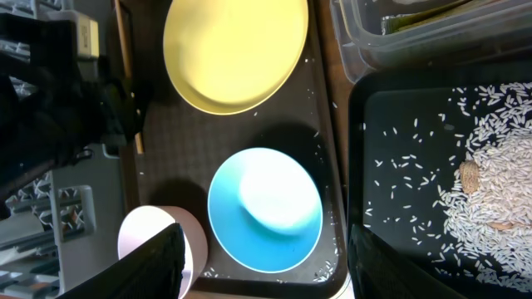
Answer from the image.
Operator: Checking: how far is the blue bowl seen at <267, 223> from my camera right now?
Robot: 30cm
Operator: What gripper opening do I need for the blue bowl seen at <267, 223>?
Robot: 12cm
